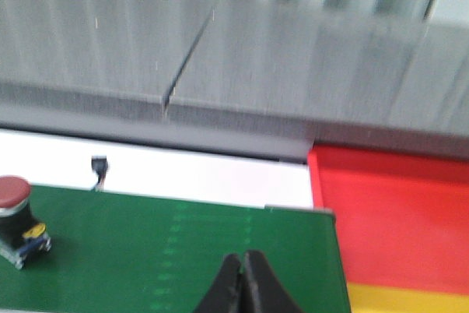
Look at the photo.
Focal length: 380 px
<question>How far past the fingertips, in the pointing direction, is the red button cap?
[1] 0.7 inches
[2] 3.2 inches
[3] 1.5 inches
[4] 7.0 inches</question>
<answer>[4] 7.0 inches</answer>
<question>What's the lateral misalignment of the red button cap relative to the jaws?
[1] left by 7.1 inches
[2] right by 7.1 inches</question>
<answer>[1] left by 7.1 inches</answer>
